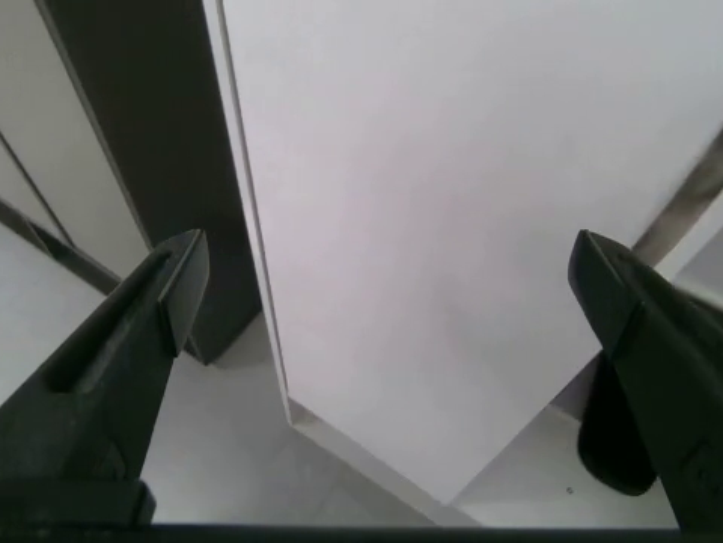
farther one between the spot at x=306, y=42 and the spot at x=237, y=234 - The spot at x=237, y=234.
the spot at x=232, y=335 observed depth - 81.3 cm.
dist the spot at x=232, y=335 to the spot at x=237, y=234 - 17.2 cm.
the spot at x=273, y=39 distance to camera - 31.0 cm.
